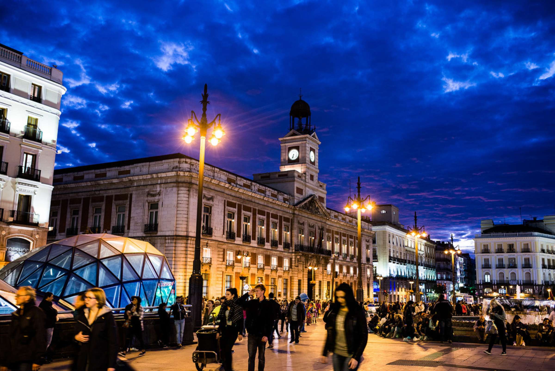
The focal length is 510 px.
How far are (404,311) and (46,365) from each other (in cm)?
1510

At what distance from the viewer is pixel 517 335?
1900 cm

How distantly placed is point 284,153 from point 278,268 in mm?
16276

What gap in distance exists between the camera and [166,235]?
40156mm

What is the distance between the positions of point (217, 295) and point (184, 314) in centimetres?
2608

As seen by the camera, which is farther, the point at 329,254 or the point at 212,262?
the point at 329,254

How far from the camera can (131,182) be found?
43094 mm

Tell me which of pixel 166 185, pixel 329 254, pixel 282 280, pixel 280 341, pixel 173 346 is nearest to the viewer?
pixel 173 346

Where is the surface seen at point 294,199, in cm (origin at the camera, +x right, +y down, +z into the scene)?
(188, 153, 5675)

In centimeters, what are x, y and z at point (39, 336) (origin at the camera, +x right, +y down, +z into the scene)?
(-355, 225, 753)

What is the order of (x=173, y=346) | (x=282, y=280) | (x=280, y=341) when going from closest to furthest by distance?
(x=173, y=346)
(x=280, y=341)
(x=282, y=280)

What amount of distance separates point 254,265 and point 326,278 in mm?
16274

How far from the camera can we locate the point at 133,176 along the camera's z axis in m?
42.5

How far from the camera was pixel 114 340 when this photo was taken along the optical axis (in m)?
6.91

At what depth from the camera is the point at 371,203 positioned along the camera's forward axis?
33.1 m

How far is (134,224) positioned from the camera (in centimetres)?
4238

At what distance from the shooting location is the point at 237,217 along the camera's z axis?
46.8m

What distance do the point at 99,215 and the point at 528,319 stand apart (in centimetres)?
3464

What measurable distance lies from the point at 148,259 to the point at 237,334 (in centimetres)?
1095

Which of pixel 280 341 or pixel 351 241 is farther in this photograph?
pixel 351 241

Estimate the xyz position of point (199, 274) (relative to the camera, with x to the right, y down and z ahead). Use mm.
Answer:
(-2747, 3136, 17891)

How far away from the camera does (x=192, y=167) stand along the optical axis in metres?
41.2

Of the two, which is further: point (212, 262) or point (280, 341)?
point (212, 262)
